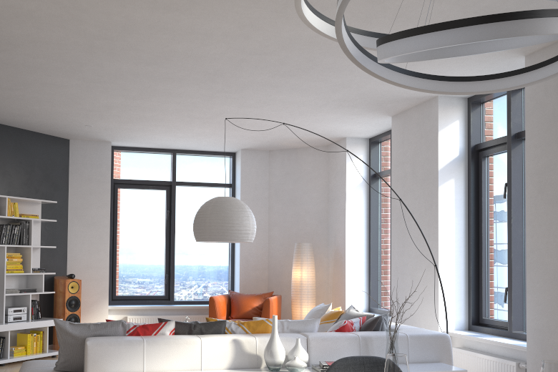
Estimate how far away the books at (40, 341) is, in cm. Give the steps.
Edges: (40, 331), (40, 353)
Real size ~ 29.2 cm
Size in the image = 353 - 331 = 22 px
Focal length ~ 630 px
Distance = focal length * real size / size in the image = 630 * 29.2 / 22 = 836.2 cm
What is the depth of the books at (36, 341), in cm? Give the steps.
Edges: (36, 331), (36, 353)
Real size ~ 29.5 cm
Size in the image = 353 - 331 = 22 px
Distance = focal length * real size / size in the image = 630 * 29.5 / 22 = 844.8 cm
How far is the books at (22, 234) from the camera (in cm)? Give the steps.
Edges: (21, 220), (21, 244)
Real size ~ 31.5 cm
Size in the image = 244 - 220 = 24 px
Distance = focal length * real size / size in the image = 630 * 31.5 / 24 = 826.9 cm
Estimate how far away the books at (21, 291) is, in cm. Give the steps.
Edges: (5, 291), (37, 290)
Real size ~ 40.2 cm
Size in the image = sqrt((37 - 5)**2 + (291 - 290)**2) = 32 px
Distance = focal length * real size / size in the image = 630 * 40.2 / 32 = 791.4 cm
